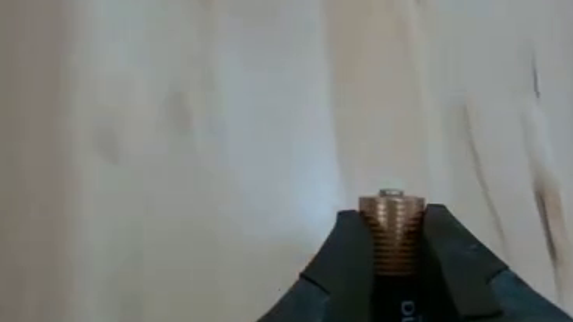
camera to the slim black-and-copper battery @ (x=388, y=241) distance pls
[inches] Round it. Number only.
4

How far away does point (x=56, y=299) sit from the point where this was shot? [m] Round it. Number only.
0.17

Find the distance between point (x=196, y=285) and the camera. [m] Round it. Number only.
0.17

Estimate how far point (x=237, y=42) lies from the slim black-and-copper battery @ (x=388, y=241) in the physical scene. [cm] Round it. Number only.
12

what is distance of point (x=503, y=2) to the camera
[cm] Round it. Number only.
20

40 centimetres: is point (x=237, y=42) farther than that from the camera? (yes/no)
No

